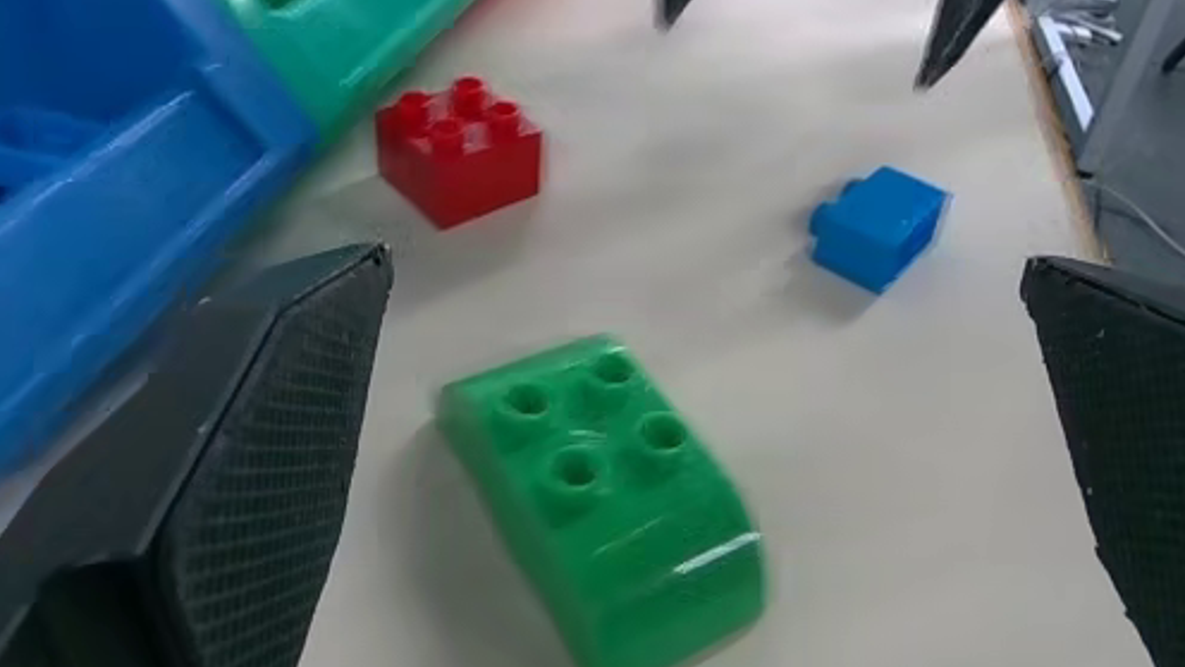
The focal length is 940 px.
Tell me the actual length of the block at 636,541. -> 5.6 centimeters
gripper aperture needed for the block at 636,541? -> 3.4 centimeters
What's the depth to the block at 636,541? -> 13.7 centimeters
